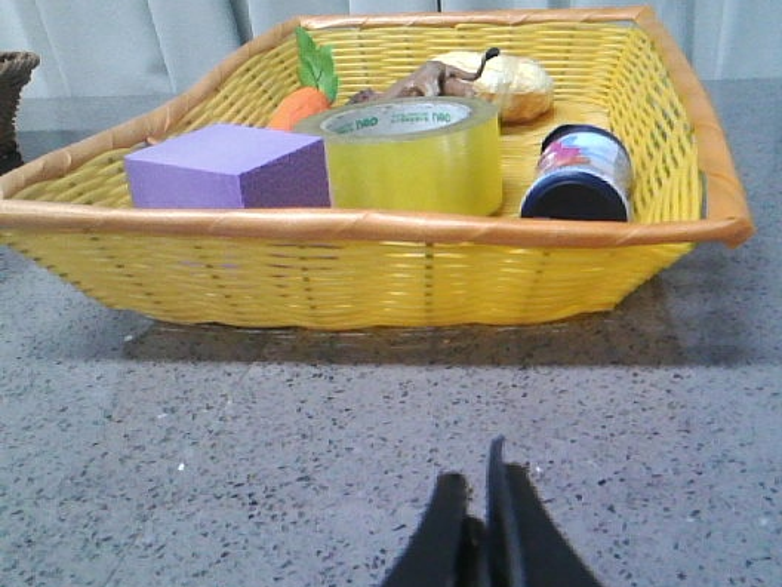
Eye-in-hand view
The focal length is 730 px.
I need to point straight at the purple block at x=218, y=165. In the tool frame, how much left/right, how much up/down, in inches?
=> Left 4.1 in, then up 1.1 in
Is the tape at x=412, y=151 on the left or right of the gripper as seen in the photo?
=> Left
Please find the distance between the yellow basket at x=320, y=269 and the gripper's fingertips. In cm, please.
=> 17.2 cm
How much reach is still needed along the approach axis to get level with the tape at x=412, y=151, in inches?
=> 10.3 in
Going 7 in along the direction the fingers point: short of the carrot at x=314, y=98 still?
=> Yes
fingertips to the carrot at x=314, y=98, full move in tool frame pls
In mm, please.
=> Left 109 mm, then up 42 mm, then forward 409 mm
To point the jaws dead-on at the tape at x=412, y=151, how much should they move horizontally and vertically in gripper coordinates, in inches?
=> Left 1.3 in, then up 1.0 in
